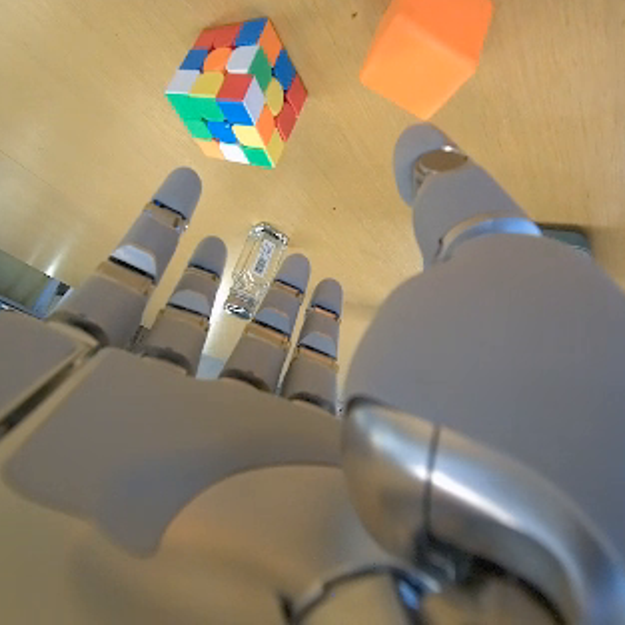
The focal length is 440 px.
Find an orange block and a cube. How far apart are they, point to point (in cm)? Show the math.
Orange block: at (424, 34), depth ≈ 19.3 cm
Cube: at (236, 90), depth ≈ 25.1 cm
Offset in the image plane ≈ 9.2 cm
Depth offset = 25.1 − 19.3 = 5.8 cm
Distance = √(offset in the image plane² + depth offset²) = √(9.2² + 5.8²) = 10.9 cm
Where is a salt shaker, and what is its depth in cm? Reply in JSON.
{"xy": [262, 262], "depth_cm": 49.9}
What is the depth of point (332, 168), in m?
0.38
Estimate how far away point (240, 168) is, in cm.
42.7
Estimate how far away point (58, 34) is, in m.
0.35
